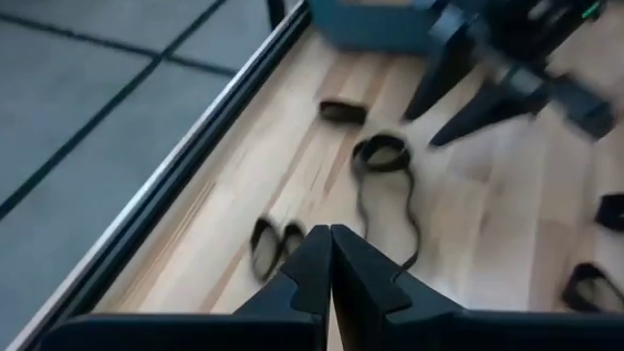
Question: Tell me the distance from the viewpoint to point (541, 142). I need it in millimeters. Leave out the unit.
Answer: 363

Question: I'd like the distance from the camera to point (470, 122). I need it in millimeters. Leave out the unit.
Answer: 283

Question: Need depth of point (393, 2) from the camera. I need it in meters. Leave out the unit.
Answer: 0.402

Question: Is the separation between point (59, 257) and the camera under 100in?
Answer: yes

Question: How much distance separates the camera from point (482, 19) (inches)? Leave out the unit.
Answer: 10.6

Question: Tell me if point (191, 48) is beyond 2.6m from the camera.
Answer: no

